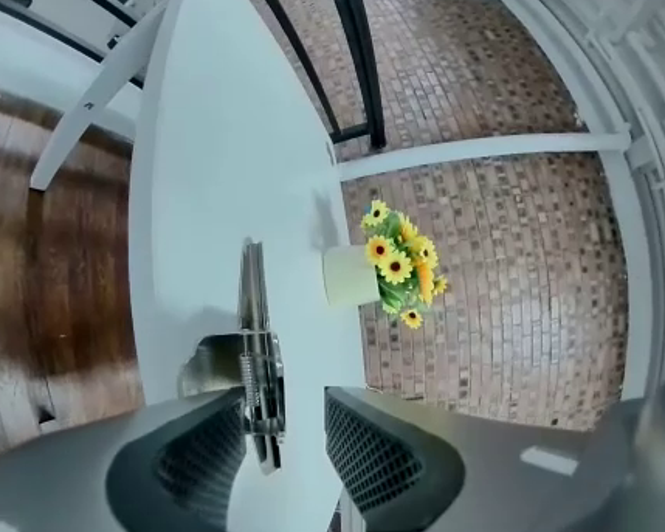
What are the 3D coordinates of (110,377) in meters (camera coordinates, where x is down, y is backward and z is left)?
(0.364, -0.506, 0.702)

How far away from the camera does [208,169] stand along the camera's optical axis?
0.133 metres

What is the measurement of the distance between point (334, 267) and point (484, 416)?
1387 mm

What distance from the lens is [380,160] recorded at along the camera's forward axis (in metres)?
1.138

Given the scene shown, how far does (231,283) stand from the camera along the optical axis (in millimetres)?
142

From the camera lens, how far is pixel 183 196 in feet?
0.364

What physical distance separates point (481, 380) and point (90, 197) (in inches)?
74.84

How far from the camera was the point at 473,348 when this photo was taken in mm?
1126

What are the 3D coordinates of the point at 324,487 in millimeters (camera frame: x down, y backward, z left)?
(300, -247, -2)

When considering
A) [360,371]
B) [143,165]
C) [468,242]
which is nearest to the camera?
[143,165]

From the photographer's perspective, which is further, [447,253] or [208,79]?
[447,253]

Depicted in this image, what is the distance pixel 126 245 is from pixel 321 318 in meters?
0.813

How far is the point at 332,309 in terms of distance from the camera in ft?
1.214

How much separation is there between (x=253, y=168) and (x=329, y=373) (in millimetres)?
277

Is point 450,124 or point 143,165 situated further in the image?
point 450,124

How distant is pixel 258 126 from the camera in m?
0.211

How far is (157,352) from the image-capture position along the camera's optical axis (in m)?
0.088

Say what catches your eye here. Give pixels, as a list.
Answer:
- clip (256,351)
